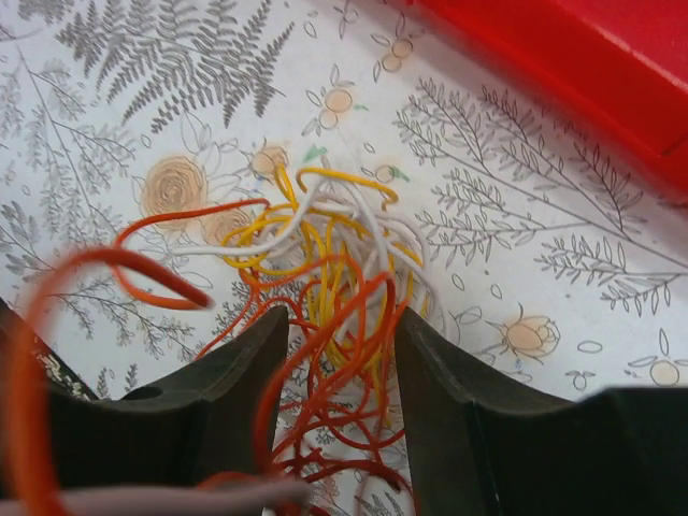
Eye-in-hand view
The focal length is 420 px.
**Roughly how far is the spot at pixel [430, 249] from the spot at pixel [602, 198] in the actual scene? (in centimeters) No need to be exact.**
7 cm

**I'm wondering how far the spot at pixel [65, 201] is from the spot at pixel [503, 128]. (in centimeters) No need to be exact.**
24 cm

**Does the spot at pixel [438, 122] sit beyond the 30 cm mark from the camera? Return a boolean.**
false

